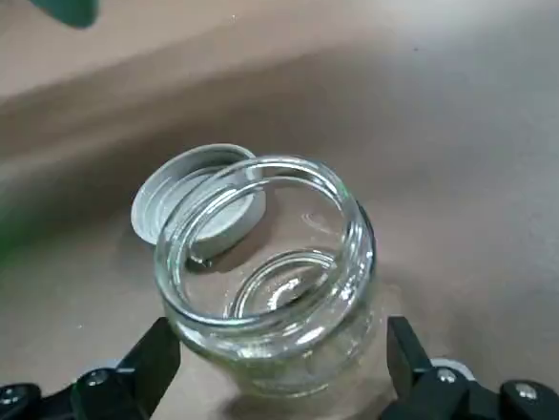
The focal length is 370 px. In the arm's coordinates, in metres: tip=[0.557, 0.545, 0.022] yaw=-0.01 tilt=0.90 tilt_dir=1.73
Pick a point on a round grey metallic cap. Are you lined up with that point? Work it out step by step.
Round grey metallic cap: pixel (157, 200)
Spot straight below the gripper: (298, 341)
Gap right in the image: about -0.096 m
Gap up in the image: about 0.099 m
Image right, in the arm's axes = (cos(yaw), sin(yaw)) = (cos(-0.01), sin(-0.01)) = (1.000, -0.010)
Image up, in the arm's axes = (-sin(yaw), cos(yaw)) = (0.010, 1.000)
Move = gap right * image right + gap up * image up = -0.096 * (1.000, -0.010) + 0.099 * (0.010, 1.000) = (-0.095, 0.100) m
Target = tip + move = (0.557, 0.545) + (-0.095, 0.100) = (0.462, 0.645) m
Length of the move = sqrt((-0.095)^2 + 0.100^2) = 0.138 m
Lined up (within 0.02 m)? 0.138 >= 0.02, so no
